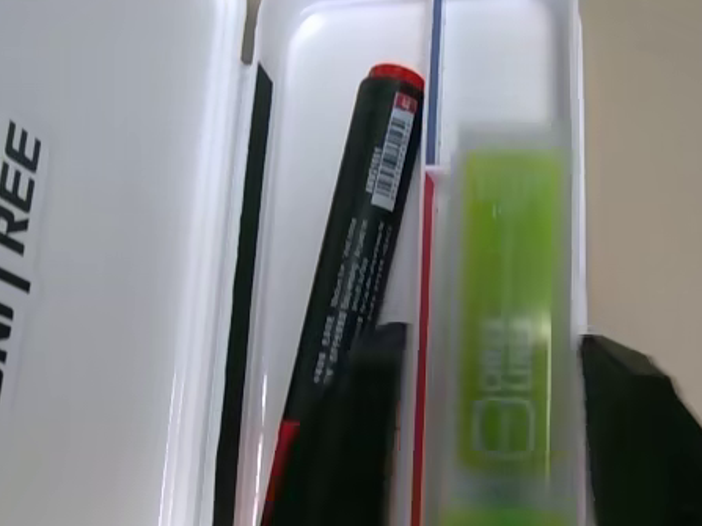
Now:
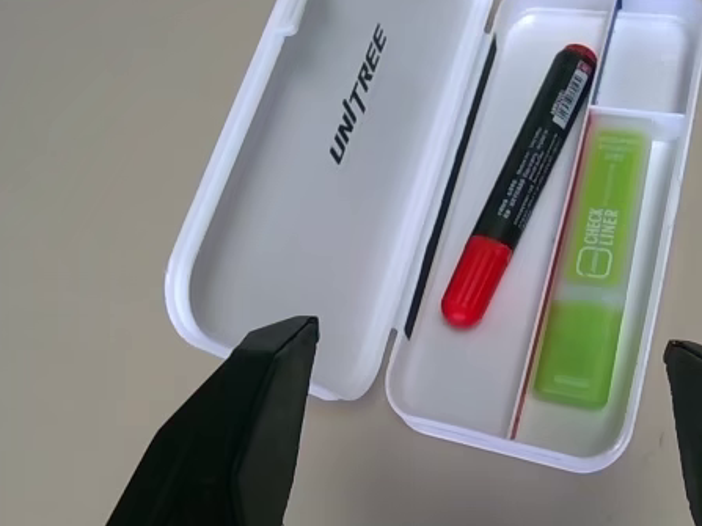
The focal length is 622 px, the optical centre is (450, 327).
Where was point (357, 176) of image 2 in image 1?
[43, 410]
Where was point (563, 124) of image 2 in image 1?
[389, 204]
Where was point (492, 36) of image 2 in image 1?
[256, 69]
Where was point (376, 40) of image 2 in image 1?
[15, 154]
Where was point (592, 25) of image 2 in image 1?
[411, 18]
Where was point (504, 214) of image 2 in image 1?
[324, 378]
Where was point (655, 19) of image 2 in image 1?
out of view
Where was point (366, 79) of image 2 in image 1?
[14, 232]
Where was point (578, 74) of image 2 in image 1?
[398, 116]
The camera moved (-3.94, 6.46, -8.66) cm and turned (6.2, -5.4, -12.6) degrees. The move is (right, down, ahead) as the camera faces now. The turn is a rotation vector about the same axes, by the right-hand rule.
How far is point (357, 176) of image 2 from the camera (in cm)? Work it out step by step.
In image 1: (43, 410)
Lens distortion: small
Corrected for the turn = (43, 410) rotated by (-6.2, 5.4, 12.6) degrees = (103, 391)
Disparity in x = 103 − 357 = -254 px
Pixels from centre = 103 − 450 = -347 px
Depth = (focal length × move right − pixels from centre × move ahead) ÷ disparity = (622 × (-3.94) − (-347) × (-8.66)) ÷ (-254) = (-2450.68 − 3005.02) ÷ (-254) = -5455.7 ÷ (-254) = 21.5 cm
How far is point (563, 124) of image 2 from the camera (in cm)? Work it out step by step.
In image 1: (389, 204)
Lens distortion: small
Corrected for the turn = (389, 204) rotated by (-6.2, 5.4, 12.6) degrees = (468, 269)
Disparity in y = 269 − 124 = 145 px
Pixels from centre = 269 − 327 = -58 px
Depth = (focal length × move down − pixels from centre × move ahead) ÷ disparity = (622 × 6.46 − (-58) × (-8.66)) ÷ 145 = (4018.12 − 502.28) ÷ 145 = 3515.84 ÷ 145 = 24.2 cm
